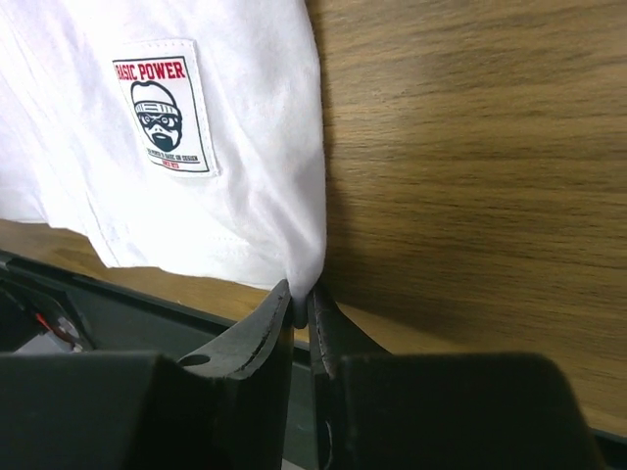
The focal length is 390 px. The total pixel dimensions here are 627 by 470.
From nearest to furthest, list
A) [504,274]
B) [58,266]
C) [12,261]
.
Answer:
[504,274], [58,266], [12,261]

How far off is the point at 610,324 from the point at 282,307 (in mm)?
89

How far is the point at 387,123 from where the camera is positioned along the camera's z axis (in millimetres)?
99

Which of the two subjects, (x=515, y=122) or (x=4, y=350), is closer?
(x=515, y=122)

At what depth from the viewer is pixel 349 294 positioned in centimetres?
14.5

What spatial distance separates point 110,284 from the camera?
0.265 metres

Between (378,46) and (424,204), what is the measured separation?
0.042 meters

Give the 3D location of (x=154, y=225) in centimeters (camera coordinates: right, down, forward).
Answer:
(-7.1, -0.5, 17.1)

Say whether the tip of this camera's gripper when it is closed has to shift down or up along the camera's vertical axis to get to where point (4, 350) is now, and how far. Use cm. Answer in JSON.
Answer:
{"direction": "down", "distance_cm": 8.6}

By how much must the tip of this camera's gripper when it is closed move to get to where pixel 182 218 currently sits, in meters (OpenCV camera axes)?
(-0.049, -0.027, 0.010)

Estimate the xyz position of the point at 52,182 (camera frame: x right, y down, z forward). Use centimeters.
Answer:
(-13.8, -2.9, 20.2)

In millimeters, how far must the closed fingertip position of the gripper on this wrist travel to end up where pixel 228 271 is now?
33

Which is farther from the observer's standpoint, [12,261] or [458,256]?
[12,261]

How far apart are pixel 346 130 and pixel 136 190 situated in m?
0.103

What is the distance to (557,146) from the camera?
3.25 inches

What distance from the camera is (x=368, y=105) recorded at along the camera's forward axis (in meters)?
0.099

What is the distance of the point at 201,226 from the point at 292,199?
0.170 ft

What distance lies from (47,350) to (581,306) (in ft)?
1.518

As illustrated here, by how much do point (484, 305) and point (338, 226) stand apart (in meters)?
0.051

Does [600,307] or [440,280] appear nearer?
[600,307]

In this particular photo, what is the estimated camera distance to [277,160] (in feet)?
0.381

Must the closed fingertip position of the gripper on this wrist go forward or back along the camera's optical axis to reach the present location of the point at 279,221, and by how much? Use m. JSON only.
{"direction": "back", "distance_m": 0.022}

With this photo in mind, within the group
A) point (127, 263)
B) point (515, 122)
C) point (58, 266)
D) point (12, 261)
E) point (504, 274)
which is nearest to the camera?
point (515, 122)

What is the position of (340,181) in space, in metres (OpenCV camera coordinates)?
(0.008, -0.017, 0.117)

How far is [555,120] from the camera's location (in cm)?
8.0

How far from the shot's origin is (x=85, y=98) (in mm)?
146

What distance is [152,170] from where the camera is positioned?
150 mm
